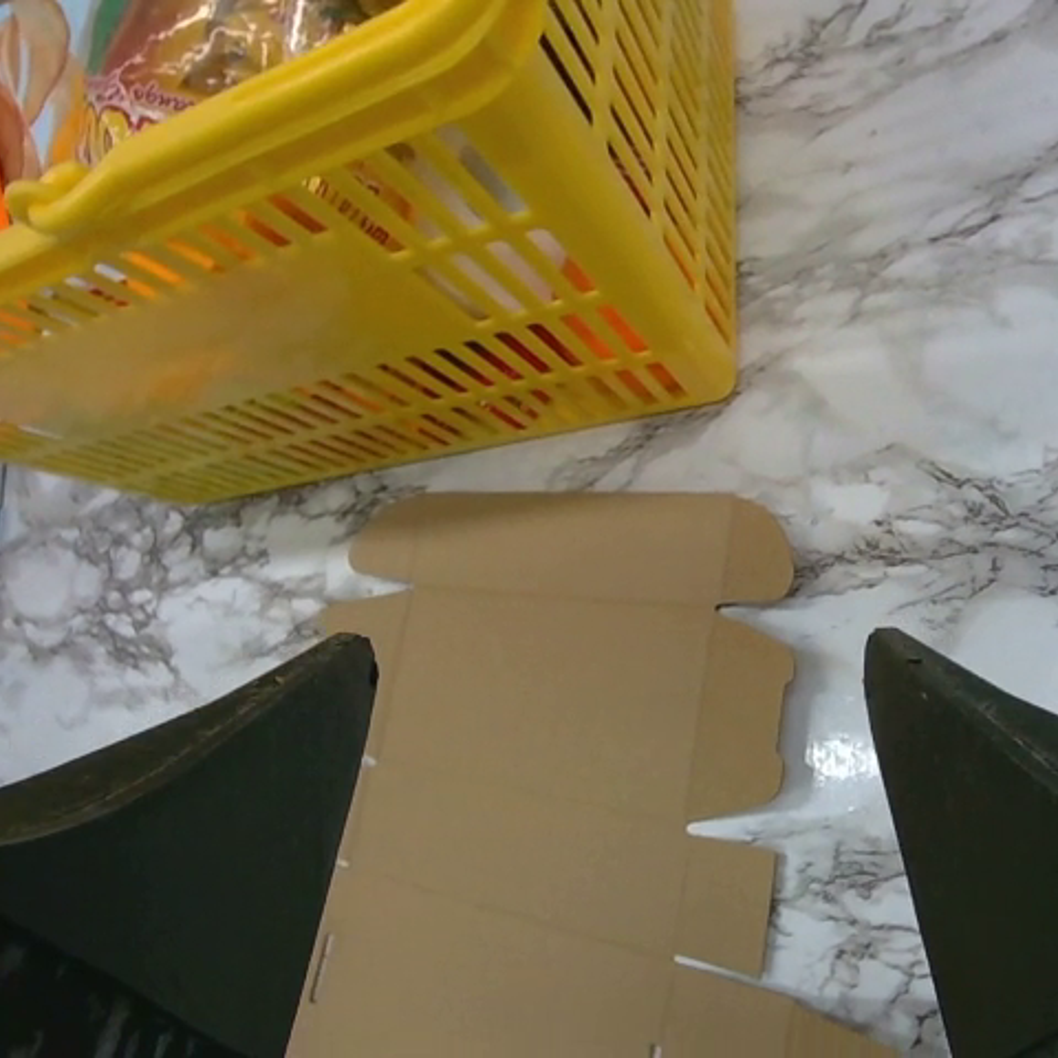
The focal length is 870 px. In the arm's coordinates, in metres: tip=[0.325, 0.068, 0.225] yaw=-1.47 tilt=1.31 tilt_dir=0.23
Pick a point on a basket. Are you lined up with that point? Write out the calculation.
Basket: at (446, 236)
Going straight down, the gripper lands at: (882, 782)
Offset right in the picture ≈ -0.078 m
Offset up in the picture ≈ 0.151 m
Picture right, in the arm's axes = (cos(yaw), sin(yaw)) = (cos(-1.47), sin(-1.47)) = (0.101, -0.995)
Picture up, in the arm's axes = (-sin(yaw), cos(yaw)) = (0.995, 0.101)
Move = offset right * picture right + offset up * picture up = -0.078 * (0.101, -0.995) + 0.151 * (0.995, 0.101) = (0.142, 0.093) m
Target = tip + move = (0.325, 0.068) + (0.142, 0.093) = (0.467, 0.161) m
Distance to move = sqrt(0.142^2 + 0.093^2) = 0.170 m
Lined up (within 0.02 m)? 0.170 >= 0.02, so no
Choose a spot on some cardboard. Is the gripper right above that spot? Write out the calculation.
Cardboard: at (571, 710)
Going straight down, the gripper lands at: (882, 782)
Offset right in the picture ≈ -0.135 m
Offset up in the picture ≈ 0.040 m
Picture right, in the arm's axes = (cos(yaw), sin(yaw)) = (cos(-1.47), sin(-1.47)) = (0.101, -0.995)
Picture up, in the arm's axes = (-sin(yaw), cos(yaw)) = (0.995, 0.101)
Move = offset right * picture right + offset up * picture up = -0.135 * (0.101, -0.995) + 0.040 * (0.995, 0.101) = (0.026, 0.138) m
Target = tip + move = (0.325, 0.068) + (0.026, 0.138) = (0.351, 0.206) m
Distance to move = sqrt(0.026^2 + 0.138^2) = 0.140 m
Lined up (within 0.02 m)? 0.140 >= 0.02, so no
